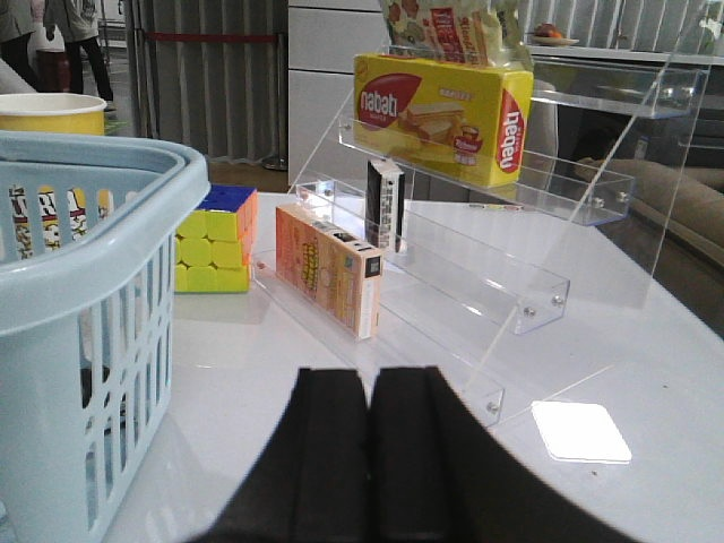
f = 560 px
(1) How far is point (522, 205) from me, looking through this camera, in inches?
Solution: 17.4 in
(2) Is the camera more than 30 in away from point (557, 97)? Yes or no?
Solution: No
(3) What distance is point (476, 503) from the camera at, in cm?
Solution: 7.1 cm
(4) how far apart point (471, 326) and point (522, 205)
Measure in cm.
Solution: 14.6 cm
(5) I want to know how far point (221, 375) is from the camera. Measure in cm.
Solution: 44.7 cm
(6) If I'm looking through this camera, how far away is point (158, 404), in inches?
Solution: 14.4 in
